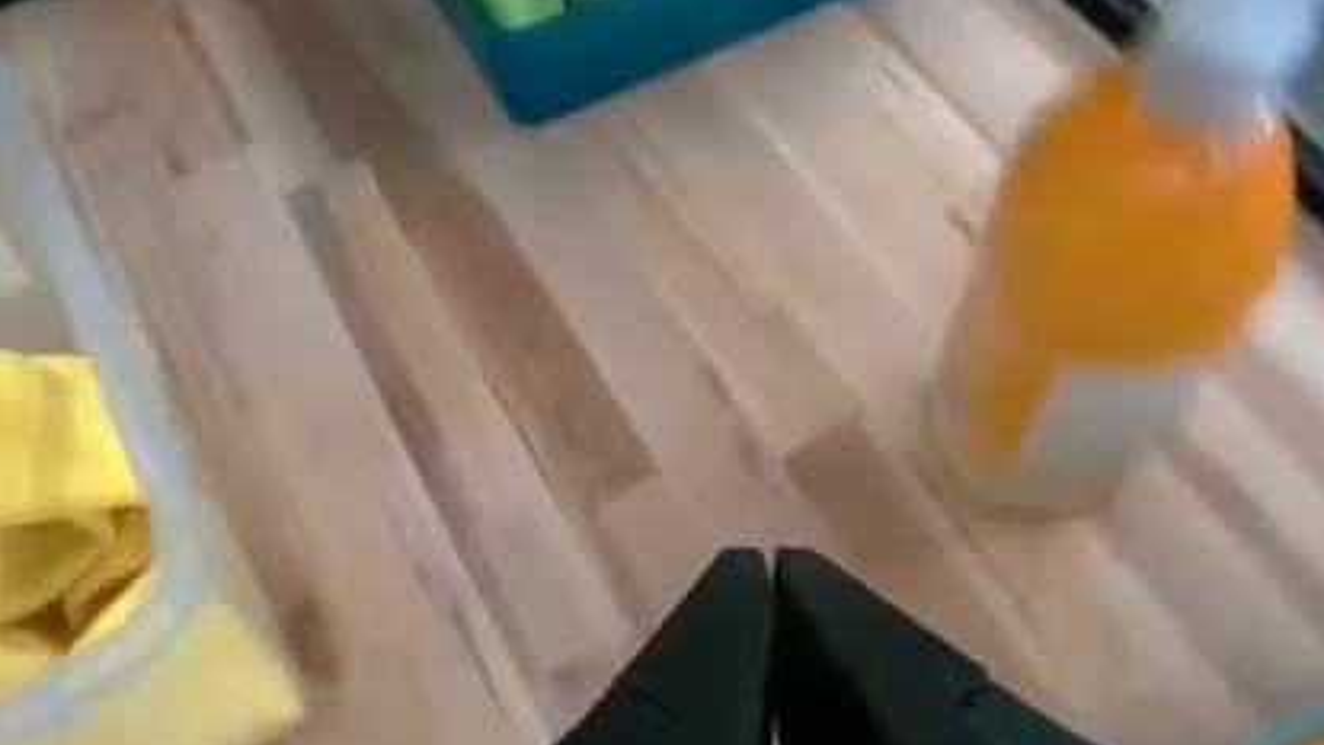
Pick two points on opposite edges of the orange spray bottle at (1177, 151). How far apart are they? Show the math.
Real span: about 6.6 cm
Edges: (1056, 102), (1293, 198)
Span in pixels = sqrt((1293 - 1056)^2 + (198 - 102)^2) = 256 px
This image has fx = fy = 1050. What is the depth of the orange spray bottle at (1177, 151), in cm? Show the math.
Depth = focal length * real span / span in pixels = 1050 * 6.6 / 256 = 27.1 cm
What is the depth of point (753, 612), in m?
0.088
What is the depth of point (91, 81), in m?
0.567
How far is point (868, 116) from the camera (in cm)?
52.6
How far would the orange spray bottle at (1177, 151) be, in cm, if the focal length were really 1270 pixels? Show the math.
Depth = focal length * real span / span in pixels = 1270 * 6.6 / 256 = 32.7 cm
